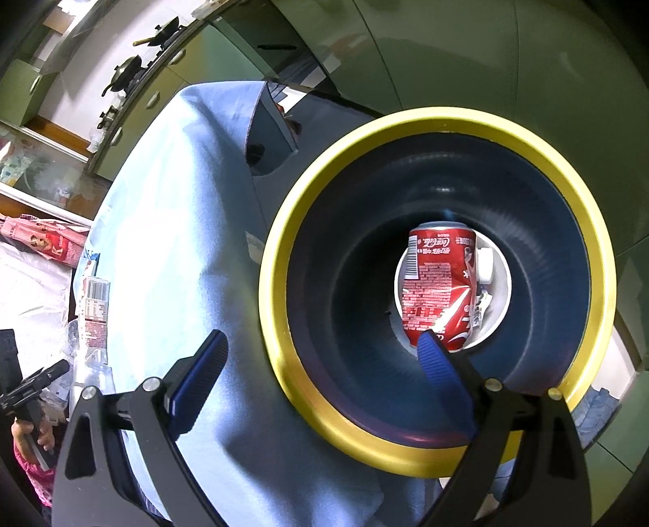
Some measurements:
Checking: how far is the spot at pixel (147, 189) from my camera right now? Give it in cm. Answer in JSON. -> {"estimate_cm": 22.5}
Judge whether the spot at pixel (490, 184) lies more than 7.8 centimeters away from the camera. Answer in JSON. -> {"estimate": true}
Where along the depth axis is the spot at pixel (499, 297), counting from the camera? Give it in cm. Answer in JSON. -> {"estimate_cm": 21.3}
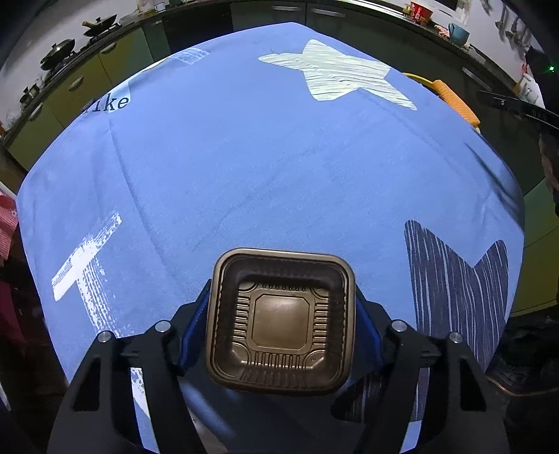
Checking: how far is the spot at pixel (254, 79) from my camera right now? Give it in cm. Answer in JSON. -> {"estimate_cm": 21.5}
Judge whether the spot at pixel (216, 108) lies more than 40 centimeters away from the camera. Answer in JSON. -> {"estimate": false}
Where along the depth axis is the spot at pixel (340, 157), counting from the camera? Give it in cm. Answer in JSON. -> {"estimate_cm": 16.4}
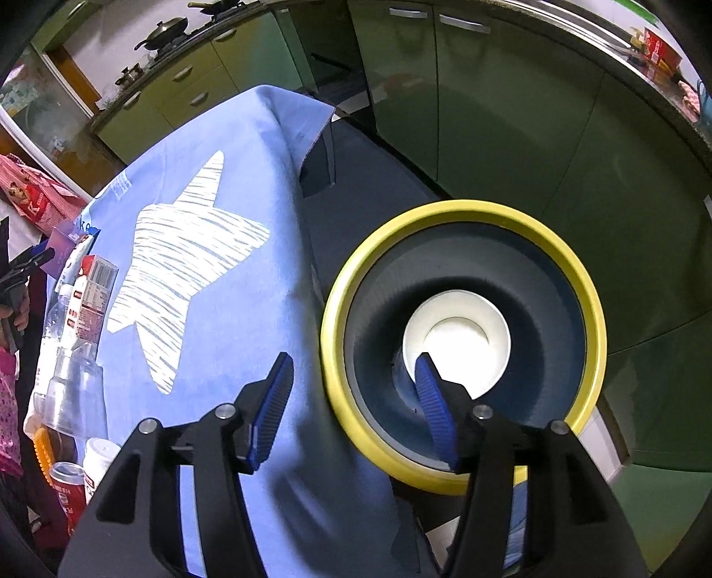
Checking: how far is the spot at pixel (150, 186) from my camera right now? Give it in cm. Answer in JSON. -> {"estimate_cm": 26.4}
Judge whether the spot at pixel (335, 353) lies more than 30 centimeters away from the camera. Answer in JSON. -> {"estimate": false}
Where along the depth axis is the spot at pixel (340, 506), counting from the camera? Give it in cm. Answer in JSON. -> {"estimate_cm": 12.8}
